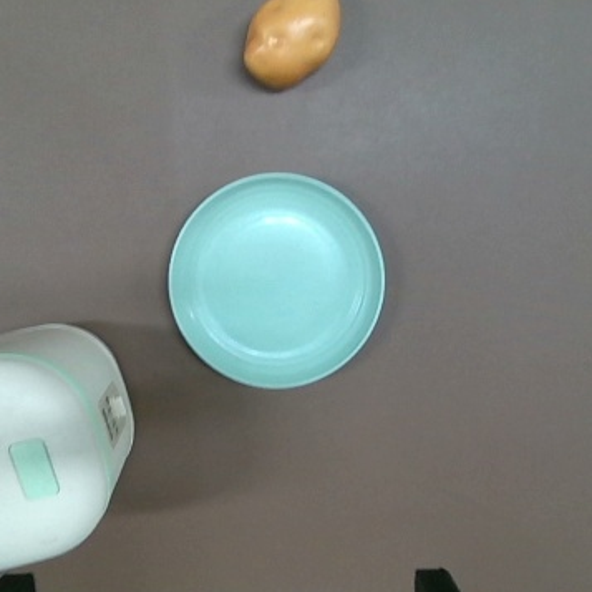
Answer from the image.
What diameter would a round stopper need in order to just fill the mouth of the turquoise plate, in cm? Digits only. 19
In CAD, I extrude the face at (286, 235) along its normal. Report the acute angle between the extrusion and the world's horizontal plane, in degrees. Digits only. 89
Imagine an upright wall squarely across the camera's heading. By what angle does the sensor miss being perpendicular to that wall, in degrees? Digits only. 10
